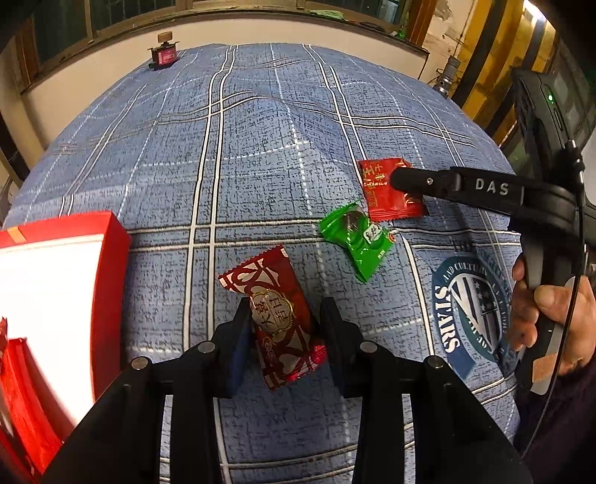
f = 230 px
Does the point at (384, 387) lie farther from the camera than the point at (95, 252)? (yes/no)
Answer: no
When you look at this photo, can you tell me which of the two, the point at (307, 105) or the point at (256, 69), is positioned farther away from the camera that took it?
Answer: As for the point at (307, 105) and the point at (256, 69), the farther away is the point at (256, 69).
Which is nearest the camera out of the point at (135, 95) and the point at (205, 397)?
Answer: Of the point at (135, 95) and the point at (205, 397), the shallower in depth is the point at (205, 397).
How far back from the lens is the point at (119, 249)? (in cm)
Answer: From the lens, the point at (119, 249) is about 11.4 centimetres away.
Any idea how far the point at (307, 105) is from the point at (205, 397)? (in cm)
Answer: As the crow flies, the point at (307, 105) to the point at (205, 397) is 26.3 centimetres.
